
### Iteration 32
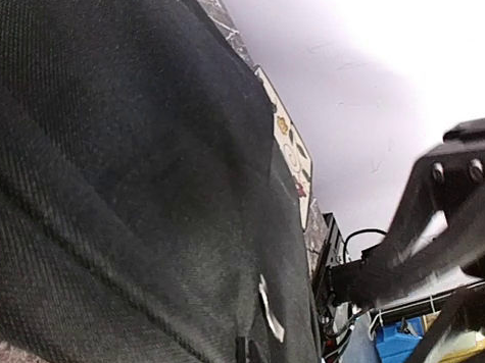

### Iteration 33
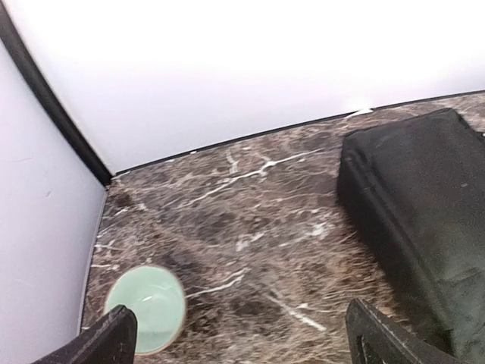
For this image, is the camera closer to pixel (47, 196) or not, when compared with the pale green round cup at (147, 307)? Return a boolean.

False

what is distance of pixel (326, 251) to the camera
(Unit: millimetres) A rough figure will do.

It's about 333 millimetres away.

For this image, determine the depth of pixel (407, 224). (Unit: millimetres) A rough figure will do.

224 millimetres, roughly.

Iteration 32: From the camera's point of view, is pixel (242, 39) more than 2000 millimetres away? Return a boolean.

False

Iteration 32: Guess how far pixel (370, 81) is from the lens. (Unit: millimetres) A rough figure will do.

Its depth is about 633 millimetres.

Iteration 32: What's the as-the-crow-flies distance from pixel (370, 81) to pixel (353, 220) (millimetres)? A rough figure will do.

Roughly 296 millimetres.

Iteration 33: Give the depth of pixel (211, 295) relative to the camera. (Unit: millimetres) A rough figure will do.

333 millimetres from the camera.

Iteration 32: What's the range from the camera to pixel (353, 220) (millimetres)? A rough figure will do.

Somewhere near 733 millimetres.

